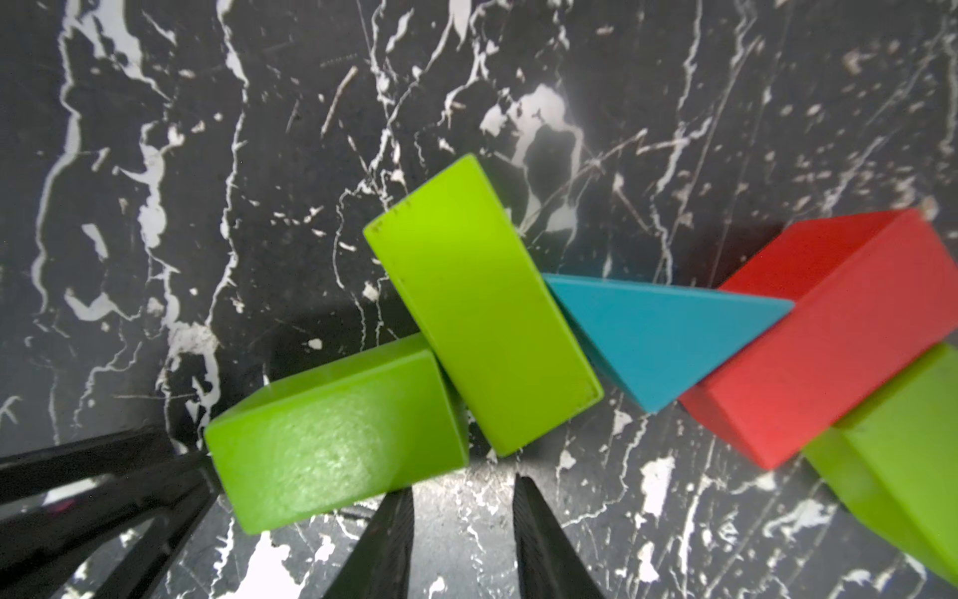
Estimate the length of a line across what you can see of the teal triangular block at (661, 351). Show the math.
Actual size ≈ 2.8 cm
Edge pixels: (655, 411), (668, 286)
Size in the image = sqrt((668 - 655)^2 + (411 - 286)^2) = 126 px
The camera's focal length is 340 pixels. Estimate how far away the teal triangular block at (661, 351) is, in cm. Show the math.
Distance from the camera = focal length * actual size / size in the image = 340 * 2.8 / 126 = 7.6 cm
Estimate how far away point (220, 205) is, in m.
0.105
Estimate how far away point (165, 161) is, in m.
0.104
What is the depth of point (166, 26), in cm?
9.9
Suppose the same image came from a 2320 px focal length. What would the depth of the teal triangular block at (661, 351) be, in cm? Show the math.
Distance from the camera = focal length * actual size / size in the image = 2320 * 2.8 / 126 = 51.6 cm
